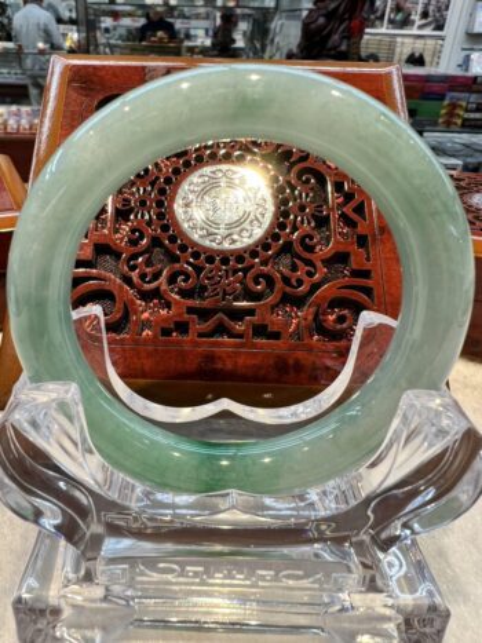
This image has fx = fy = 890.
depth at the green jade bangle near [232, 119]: 6.0 in
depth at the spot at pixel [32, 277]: 6.0 in
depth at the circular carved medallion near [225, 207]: 8.3 in
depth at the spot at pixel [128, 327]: 8.1 in
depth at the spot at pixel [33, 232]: 6.0 in
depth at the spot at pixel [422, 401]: 6.2 in
